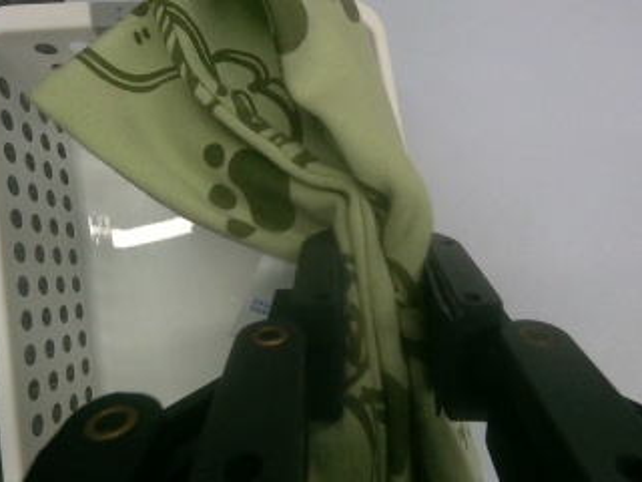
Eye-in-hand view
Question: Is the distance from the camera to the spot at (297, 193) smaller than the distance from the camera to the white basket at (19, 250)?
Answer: yes

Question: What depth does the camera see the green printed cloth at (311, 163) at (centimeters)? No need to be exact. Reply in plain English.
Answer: The camera is separated from the green printed cloth at (311, 163) by 10 cm.

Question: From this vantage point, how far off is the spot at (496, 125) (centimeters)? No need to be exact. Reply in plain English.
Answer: The distance from the camera to the spot at (496, 125) is 29 cm.

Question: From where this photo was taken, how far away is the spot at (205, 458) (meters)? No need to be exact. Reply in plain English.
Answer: The distance between the lens and the spot at (205, 458) is 0.05 m.

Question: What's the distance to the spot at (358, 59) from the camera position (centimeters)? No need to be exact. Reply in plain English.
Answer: The camera is separated from the spot at (358, 59) by 10 cm.

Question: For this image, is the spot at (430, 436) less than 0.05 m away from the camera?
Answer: no

